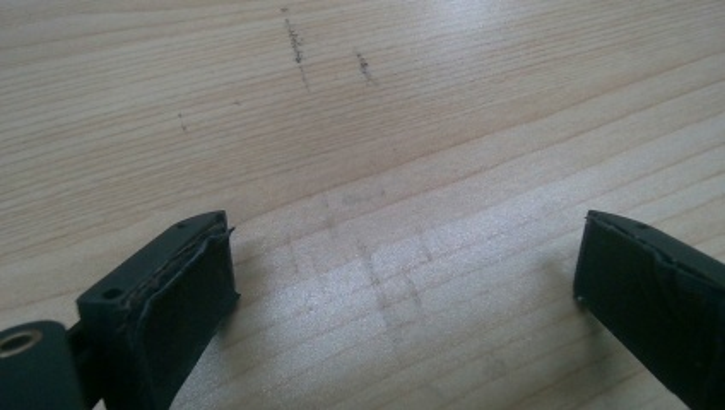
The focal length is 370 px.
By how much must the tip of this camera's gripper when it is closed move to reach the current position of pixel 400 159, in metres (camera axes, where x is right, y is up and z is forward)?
(0.002, 0.021, 0.001)

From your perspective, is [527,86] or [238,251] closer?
[238,251]

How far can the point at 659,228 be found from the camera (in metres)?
0.10

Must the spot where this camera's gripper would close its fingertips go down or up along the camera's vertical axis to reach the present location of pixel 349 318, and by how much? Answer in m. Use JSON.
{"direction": "down", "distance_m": 0.022}

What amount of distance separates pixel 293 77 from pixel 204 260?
0.08m

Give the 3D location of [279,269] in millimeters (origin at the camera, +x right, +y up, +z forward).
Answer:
(-23, -17, 101)

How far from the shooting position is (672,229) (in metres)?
0.10

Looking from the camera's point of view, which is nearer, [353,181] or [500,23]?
[353,181]

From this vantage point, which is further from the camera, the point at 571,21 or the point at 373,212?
the point at 571,21

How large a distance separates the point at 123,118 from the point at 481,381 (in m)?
0.13

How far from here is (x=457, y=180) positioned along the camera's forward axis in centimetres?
11.1

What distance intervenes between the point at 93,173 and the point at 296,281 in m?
0.07

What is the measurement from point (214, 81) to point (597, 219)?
12.2cm

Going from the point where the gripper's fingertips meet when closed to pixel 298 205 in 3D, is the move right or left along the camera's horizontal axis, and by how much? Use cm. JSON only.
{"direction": "left", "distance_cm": 2.9}

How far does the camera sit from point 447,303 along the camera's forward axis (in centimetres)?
9.7

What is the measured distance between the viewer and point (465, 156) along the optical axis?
11.4cm

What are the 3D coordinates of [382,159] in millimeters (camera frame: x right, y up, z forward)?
(6, 14, 114)

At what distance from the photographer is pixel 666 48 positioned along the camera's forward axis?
5.17 inches

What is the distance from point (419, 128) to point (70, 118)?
116 mm

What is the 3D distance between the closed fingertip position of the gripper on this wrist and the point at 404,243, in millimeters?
11

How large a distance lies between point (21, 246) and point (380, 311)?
104 millimetres

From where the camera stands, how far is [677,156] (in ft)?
0.37

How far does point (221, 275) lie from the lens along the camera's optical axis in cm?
8.1

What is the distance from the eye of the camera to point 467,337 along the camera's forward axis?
3.67 inches

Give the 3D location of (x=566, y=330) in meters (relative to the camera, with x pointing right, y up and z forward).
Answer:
(0.052, -0.032, 0.094)
